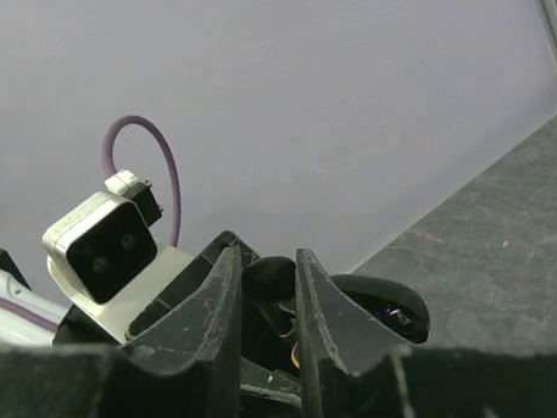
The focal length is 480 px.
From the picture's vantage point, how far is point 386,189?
802mm

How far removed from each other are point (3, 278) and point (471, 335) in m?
0.487

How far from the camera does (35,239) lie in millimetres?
676

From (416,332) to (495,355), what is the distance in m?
0.139

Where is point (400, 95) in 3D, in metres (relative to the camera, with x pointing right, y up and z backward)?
(0.193, 0.180, -0.750)

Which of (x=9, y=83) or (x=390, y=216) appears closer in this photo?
(x=9, y=83)

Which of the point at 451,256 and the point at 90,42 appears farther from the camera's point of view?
the point at 451,256

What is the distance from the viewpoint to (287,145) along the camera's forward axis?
72.9cm

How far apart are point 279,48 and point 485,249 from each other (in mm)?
395

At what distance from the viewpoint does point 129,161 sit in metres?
0.672

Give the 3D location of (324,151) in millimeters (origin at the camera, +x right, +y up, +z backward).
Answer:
(73, 90, -749)

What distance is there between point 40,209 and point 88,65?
211mm

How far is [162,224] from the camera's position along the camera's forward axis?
717 mm

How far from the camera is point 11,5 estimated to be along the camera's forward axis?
569 millimetres

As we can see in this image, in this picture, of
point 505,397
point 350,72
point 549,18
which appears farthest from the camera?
point 549,18

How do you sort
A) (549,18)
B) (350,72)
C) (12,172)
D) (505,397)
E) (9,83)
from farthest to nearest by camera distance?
(549,18), (350,72), (12,172), (9,83), (505,397)

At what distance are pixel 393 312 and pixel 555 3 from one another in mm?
792

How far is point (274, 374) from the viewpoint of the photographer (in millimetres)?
194

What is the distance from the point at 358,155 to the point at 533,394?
2.461 ft

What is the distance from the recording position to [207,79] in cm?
66.4

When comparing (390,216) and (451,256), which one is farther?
(390,216)

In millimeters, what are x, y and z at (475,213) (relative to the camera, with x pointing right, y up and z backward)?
(286, -7, -689)

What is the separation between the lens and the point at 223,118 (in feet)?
2.261
